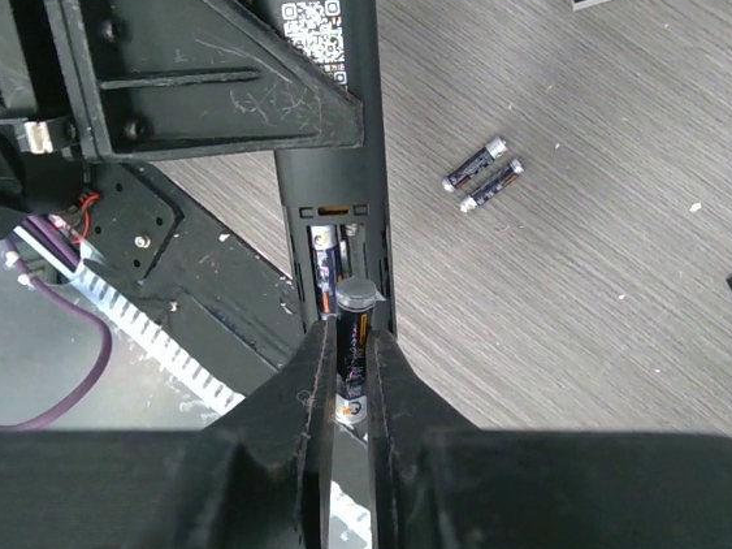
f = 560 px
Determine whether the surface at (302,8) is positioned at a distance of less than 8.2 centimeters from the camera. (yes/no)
No
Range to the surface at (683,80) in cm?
29.2
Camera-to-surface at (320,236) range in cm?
20.8
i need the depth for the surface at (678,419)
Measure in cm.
33.4
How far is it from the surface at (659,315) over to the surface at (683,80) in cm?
12.9
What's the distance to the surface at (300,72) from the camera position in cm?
17.4
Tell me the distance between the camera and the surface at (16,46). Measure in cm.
15.7
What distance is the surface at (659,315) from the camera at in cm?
32.3
